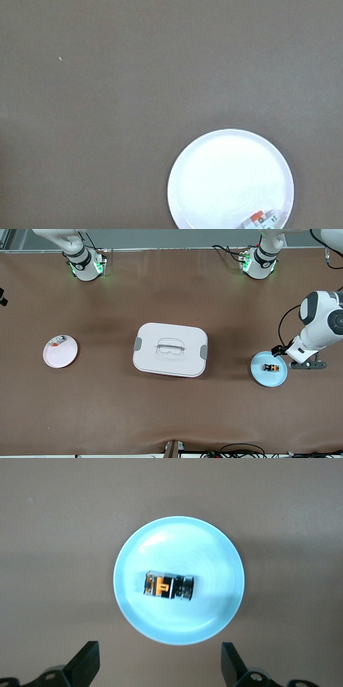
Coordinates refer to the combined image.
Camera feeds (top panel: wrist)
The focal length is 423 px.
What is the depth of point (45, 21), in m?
0.626
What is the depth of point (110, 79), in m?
0.629
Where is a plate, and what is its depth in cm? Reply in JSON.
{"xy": [218, 180], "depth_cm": 63.0}
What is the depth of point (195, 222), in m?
0.633
